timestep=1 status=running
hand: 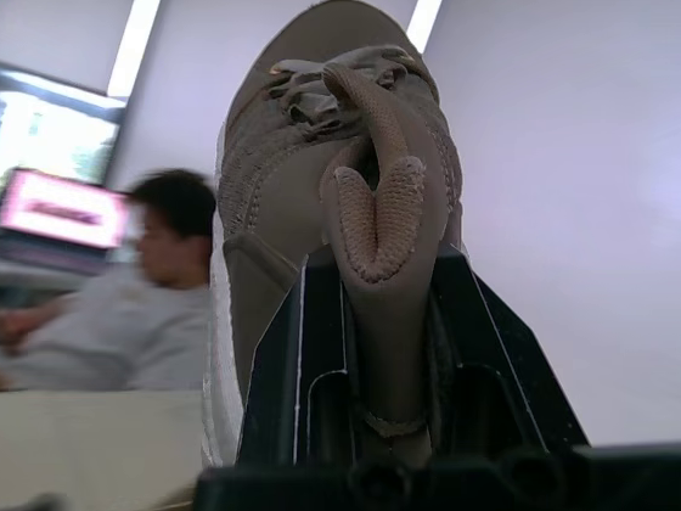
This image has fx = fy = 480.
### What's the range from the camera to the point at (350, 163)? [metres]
About 0.097 meters.

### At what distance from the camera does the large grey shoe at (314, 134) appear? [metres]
About 0.117 meters.

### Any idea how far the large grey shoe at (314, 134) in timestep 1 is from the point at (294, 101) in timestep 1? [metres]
About 0.021 meters.

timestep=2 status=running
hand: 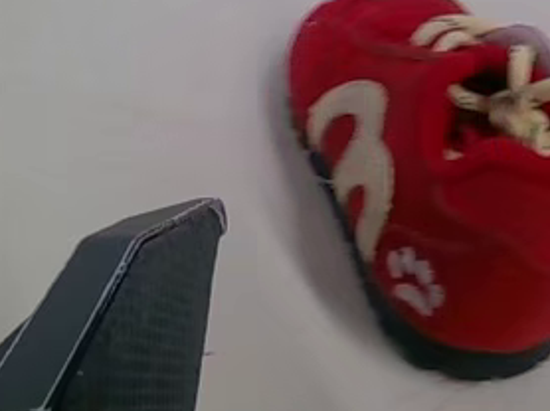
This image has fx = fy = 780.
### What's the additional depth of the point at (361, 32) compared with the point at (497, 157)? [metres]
About 0.072 meters.

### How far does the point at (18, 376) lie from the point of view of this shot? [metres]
About 0.065 meters.

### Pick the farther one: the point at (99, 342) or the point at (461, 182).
The point at (461, 182).

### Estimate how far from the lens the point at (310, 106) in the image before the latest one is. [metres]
About 0.126 meters.

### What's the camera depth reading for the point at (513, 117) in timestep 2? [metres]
About 0.180 meters.

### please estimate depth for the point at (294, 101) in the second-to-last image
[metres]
About 0.132 meters.

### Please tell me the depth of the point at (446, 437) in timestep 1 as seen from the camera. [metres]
About 0.068 meters.

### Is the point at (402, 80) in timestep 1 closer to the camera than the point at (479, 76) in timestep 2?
Yes.

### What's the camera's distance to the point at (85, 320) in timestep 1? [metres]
About 0.936 meters.

